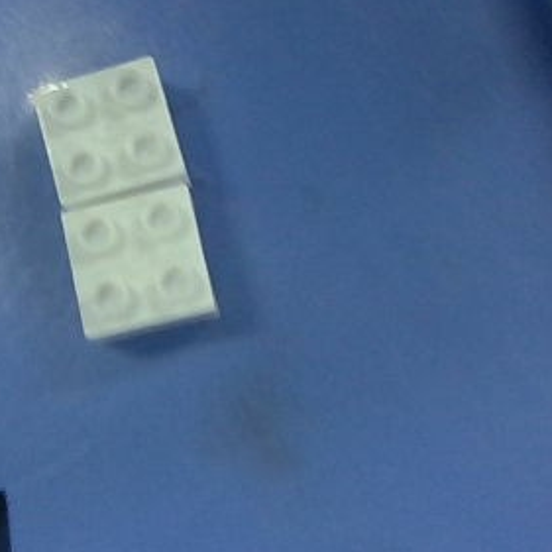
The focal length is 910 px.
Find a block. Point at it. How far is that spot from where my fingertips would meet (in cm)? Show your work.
Where the fingertips would meet: at (281, 509), depth ≈ 16.0 cm
Block: at (138, 264), depth ≈ 21.9 cm
Ahead = object depth - fingertip depth = 21.9 - 16.0 = 5.9 cm
Right of the fingertips ≈ -3.0 cm
Down from the fingertips ≈ -3.8 cm
Straight-line distance = sqrt(ahead^2 + right^2 + down^2) = sqrt(5.9^2 + (-3.0)^2 + (-3.8)^2) = 7.6 cm
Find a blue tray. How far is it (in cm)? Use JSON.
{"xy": [517, 248], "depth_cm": 23.5}
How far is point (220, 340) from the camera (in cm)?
23.4
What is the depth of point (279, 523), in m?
0.223
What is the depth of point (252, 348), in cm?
23.3
